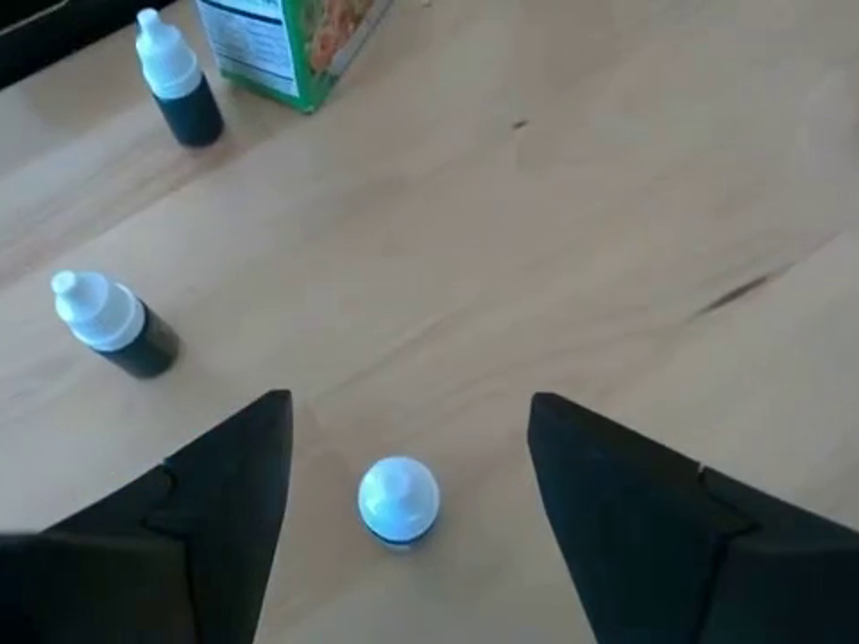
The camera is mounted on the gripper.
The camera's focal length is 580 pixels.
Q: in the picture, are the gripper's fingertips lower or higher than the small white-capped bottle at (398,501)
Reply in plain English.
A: The gripper's fingertips are higher in the picture.
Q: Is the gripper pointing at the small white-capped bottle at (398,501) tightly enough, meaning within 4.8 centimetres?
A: Yep
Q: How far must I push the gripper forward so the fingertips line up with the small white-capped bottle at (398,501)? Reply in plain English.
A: Measured along the approach axis, the fingertips are short of the small white-capped bottle at (398,501) by 2.1 centimetres.
